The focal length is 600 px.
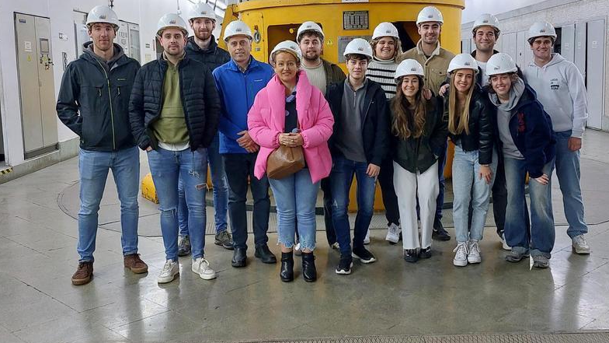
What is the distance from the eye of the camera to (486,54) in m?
4.70

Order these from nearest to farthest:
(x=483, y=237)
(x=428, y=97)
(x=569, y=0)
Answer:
(x=428, y=97) → (x=483, y=237) → (x=569, y=0)

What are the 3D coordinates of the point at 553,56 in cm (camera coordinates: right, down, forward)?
(193, -89, 456)

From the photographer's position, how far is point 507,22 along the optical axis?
55.4 feet

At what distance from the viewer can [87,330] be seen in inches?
143

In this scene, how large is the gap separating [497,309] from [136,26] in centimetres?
1287

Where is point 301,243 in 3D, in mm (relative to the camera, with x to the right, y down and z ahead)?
(-23, 516, 4315)

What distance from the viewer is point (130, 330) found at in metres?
3.63

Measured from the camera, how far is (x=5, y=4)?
8611mm

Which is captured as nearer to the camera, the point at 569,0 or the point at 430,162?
the point at 430,162

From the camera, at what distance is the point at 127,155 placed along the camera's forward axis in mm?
4426

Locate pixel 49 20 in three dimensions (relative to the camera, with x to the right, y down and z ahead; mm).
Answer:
(-4226, -2504, 9998)

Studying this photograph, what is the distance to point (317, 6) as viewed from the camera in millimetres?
5972

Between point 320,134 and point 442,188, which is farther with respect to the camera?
point 442,188

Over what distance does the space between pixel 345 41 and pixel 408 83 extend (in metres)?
1.92

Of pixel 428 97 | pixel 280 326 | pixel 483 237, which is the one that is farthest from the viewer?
pixel 483 237

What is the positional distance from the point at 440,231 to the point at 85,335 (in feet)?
9.89

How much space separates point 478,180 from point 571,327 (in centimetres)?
136

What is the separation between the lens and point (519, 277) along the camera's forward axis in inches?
169

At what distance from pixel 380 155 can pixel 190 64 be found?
1.50 m

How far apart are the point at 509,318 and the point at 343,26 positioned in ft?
11.2

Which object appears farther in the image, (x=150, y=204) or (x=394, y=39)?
(x=150, y=204)

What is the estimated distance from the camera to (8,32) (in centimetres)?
870
